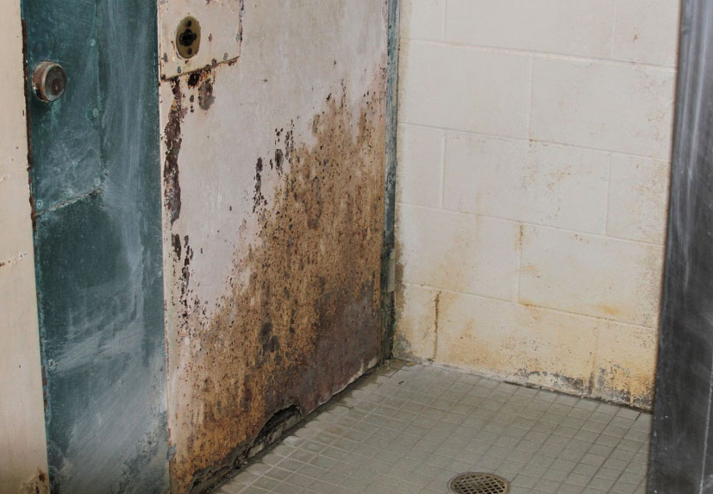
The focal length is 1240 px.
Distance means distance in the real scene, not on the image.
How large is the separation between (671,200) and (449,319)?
82.4 inches

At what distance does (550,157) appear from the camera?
13.3 feet

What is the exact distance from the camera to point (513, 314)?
14.0 ft

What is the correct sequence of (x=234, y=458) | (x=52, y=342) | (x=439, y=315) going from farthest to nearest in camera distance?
(x=439, y=315) > (x=234, y=458) > (x=52, y=342)

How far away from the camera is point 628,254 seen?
13.2ft

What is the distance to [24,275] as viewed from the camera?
2.76m

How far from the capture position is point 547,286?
164 inches

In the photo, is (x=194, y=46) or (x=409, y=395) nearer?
(x=194, y=46)

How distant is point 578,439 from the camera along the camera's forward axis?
3943 millimetres

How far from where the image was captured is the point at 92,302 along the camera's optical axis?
9.79 feet

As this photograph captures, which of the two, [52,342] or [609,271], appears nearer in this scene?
[52,342]

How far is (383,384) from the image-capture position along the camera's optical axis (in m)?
4.28

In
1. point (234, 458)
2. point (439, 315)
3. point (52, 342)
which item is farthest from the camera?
point (439, 315)

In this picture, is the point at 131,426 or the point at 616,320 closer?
the point at 131,426

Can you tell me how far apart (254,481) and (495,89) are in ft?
4.88

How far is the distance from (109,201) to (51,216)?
0.20 meters

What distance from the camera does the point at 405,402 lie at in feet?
13.6

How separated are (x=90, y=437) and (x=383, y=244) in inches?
60.9

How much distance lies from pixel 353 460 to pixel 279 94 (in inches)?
44.1

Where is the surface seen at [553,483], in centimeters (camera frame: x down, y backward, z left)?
(70, -367, -58)

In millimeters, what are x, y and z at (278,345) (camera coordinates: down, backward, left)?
(301, -3806, 238)

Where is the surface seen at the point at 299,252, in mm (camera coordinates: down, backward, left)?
(16, -3831, 175)

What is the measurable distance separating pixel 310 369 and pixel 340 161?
2.21 feet
